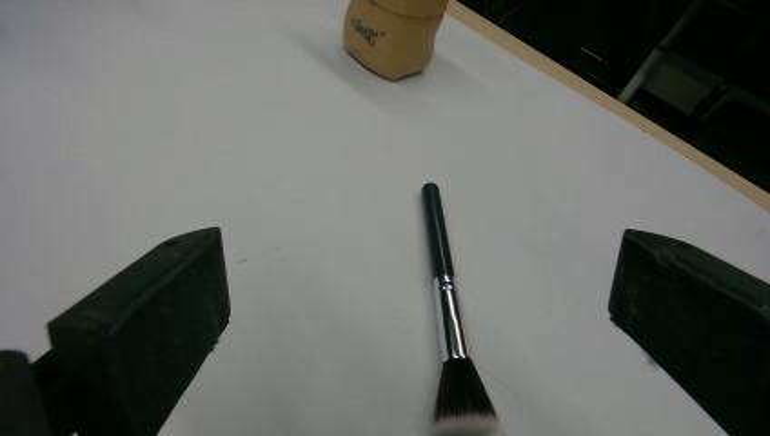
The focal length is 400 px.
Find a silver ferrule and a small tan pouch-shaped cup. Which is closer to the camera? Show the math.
Silver ferrule: at (447, 306), depth ≈ 20.3 cm
Small tan pouch-shaped cup: at (391, 26), depth ≈ 31.5 cm
Compare the depths: 20.3 < 31.5
Closer: silver ferrule
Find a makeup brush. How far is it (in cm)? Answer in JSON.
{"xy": [465, 416], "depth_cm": 16.1}
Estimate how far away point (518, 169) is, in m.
0.31
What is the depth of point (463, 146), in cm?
31.2
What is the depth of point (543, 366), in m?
0.20
